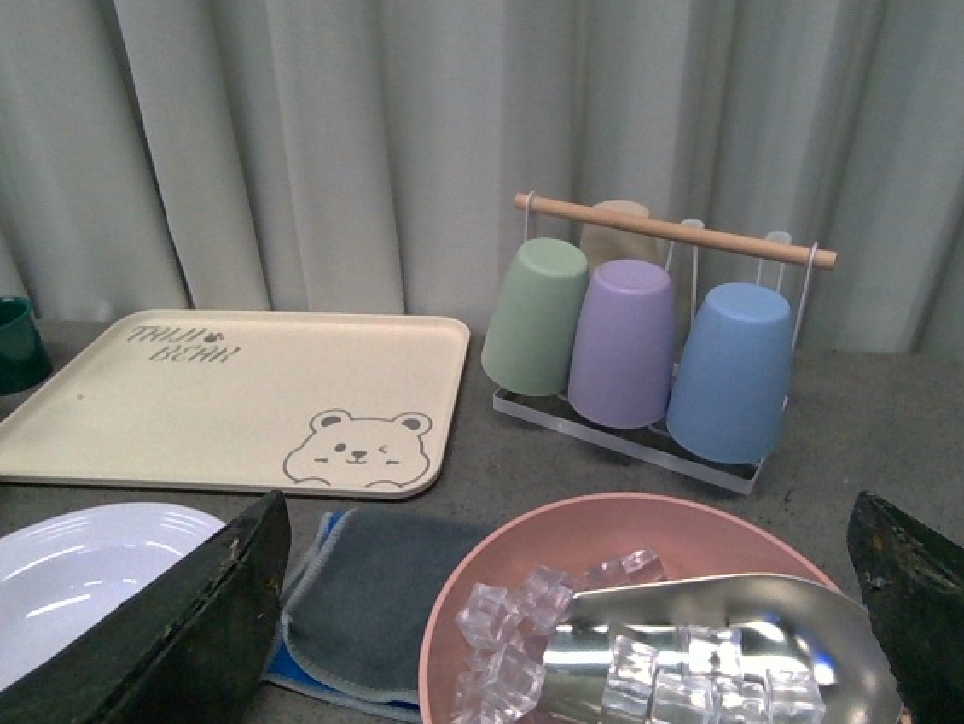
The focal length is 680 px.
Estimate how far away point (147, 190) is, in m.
0.677
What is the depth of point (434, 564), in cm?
43.7
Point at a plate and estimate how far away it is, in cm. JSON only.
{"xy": [34, 588], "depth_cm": 42.2}
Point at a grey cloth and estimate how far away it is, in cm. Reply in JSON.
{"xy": [360, 595], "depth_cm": 41.8}
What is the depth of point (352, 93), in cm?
59.4
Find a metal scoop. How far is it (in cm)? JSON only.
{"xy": [797, 625], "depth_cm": 29.5}
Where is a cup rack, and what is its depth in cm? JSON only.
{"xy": [649, 443], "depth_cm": 54.1}
